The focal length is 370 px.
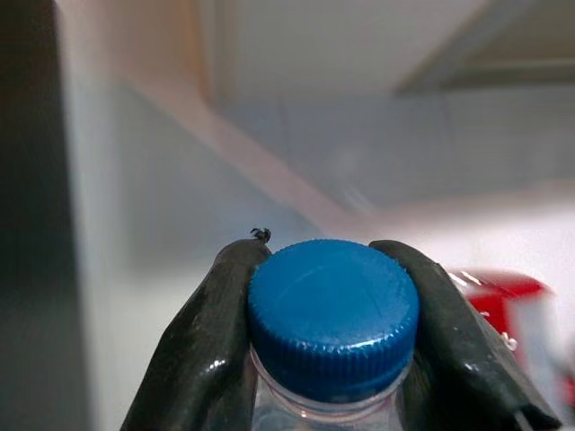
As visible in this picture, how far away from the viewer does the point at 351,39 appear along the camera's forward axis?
0.393 meters

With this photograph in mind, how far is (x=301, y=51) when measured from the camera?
0.404 metres

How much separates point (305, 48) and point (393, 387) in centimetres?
39.4

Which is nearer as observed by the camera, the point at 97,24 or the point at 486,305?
the point at 486,305

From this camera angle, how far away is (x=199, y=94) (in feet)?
1.685

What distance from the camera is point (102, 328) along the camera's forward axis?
45.7 centimetres

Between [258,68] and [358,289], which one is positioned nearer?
[358,289]

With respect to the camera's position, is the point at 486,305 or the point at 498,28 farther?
the point at 498,28

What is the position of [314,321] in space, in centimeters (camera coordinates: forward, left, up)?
(6.0, -0.4, -1.8)

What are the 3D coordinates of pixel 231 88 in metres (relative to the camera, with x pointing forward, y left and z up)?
(0.467, 0.078, 0.161)

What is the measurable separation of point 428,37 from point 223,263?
434 millimetres

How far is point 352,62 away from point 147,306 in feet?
1.324

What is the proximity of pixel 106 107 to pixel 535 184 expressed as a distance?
0.748 meters

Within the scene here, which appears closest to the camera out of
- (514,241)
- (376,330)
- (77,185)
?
(376,330)

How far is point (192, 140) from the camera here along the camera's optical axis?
508 millimetres

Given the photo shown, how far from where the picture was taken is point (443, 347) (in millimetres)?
57

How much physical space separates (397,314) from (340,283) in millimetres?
11

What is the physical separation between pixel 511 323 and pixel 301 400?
347mm

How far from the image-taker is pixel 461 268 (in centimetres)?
57.9

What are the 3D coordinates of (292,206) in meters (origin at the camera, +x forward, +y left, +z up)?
(0.528, 0.000, 0.012)

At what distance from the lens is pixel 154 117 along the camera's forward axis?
0.500 m

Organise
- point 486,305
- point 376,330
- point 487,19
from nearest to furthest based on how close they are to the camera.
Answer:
point 376,330
point 486,305
point 487,19

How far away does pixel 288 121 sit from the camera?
21.18 inches
